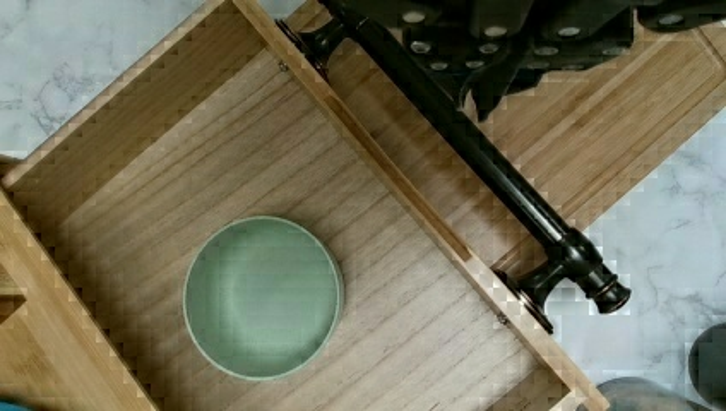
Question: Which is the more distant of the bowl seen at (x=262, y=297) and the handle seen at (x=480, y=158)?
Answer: bowl

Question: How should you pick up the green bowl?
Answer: Grip its rim gently and lift straight up.

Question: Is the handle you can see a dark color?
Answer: Yes, it's black.

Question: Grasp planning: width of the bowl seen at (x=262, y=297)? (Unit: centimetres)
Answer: 11.7

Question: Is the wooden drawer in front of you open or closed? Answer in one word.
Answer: Open

